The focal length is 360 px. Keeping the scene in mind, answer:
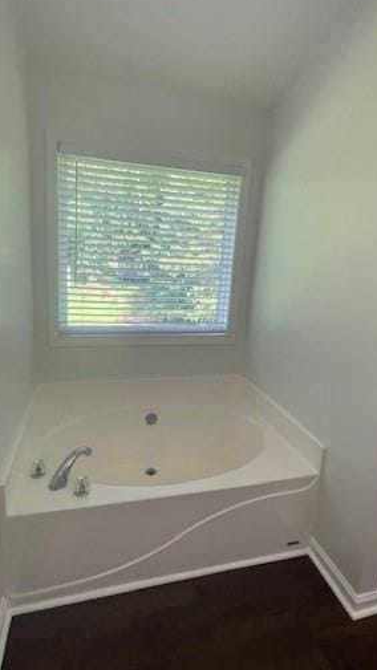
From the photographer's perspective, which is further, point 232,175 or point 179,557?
point 232,175

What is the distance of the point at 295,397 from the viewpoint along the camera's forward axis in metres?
1.96

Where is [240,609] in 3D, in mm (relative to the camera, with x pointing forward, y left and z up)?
(1534, -213, -1115)

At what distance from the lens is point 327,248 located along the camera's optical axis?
165 centimetres

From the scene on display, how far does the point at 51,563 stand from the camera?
1.48 meters

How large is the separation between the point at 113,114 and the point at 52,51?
0.40 meters

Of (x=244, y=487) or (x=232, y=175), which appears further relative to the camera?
(x=232, y=175)

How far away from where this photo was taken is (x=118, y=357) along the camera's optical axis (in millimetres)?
2394

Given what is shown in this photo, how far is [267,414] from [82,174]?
178 cm

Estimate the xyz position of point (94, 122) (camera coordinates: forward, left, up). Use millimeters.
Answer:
(1992, 526, 1198)

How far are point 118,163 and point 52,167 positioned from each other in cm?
37

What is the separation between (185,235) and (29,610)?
200 centimetres

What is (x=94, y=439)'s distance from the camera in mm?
2213

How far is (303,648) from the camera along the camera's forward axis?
1401 millimetres

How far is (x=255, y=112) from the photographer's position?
7.21 ft

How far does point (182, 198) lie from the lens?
7.34 feet

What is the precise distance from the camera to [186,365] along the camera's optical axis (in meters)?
2.55

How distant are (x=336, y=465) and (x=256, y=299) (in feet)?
3.76

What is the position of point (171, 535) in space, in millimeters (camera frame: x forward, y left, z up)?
(1599, 71, -854)

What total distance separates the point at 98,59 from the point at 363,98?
1318 mm

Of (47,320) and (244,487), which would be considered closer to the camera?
(244,487)
